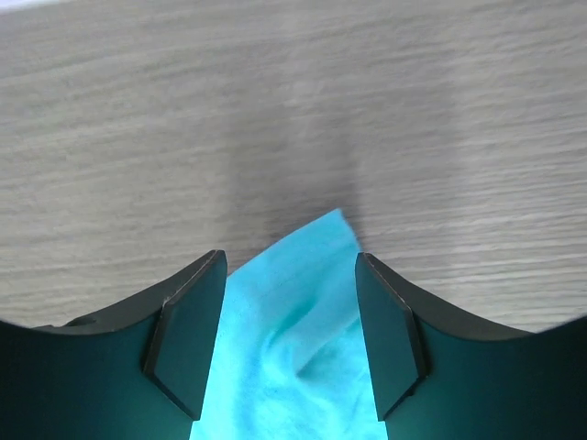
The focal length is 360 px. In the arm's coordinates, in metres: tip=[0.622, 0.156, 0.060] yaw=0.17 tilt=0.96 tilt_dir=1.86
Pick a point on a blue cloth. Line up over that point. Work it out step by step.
Blue cloth: at (290, 379)
Spot straight below the gripper: (296, 260)
Offset right in the picture ≈ -0.004 m
Offset up in the picture ≈ -0.056 m
Picture right, in the arm's axes = (cos(yaw), sin(yaw)) = (cos(0.17), sin(0.17)) = (0.986, 0.169)
Picture up, in the arm's axes = (-sin(yaw), cos(yaw)) = (-0.169, 0.986)
Move = offset right * picture right + offset up * picture up = -0.004 * (0.986, 0.169) + (-0.056) * (-0.169, 0.986) = (0.006, -0.056) m
New position = tip + move = (0.622, 0.156) + (0.006, -0.056) = (0.628, 0.100) m
Distance to move = sqrt(0.006^2 + (-0.056)^2) = 0.056 m
Already lined up (within 0.02 m)? 0.056 >= 0.02, so no
